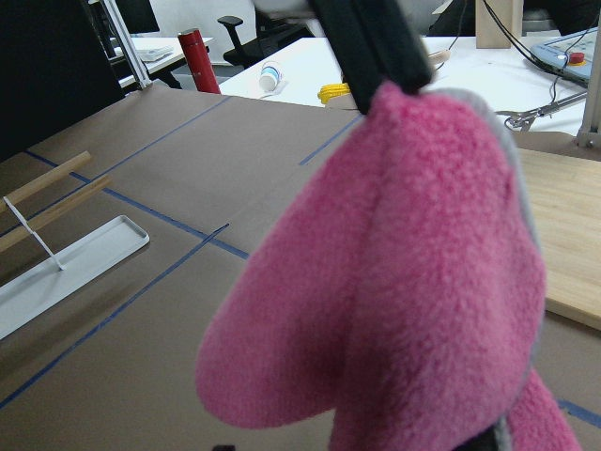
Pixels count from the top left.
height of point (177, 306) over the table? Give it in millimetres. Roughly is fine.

0 millimetres

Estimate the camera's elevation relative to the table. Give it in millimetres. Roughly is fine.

357 millimetres

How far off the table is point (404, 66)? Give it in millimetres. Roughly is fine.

322 millimetres

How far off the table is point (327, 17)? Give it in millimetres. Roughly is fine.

333 millimetres

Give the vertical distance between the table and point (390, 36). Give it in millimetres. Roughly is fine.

328 millimetres

